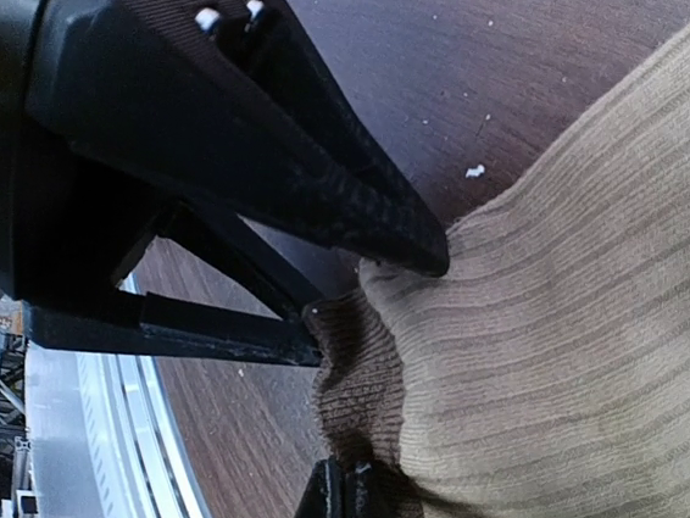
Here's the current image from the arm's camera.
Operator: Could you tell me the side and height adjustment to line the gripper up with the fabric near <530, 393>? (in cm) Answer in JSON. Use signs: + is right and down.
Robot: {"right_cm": 3.5, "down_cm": -3.5}
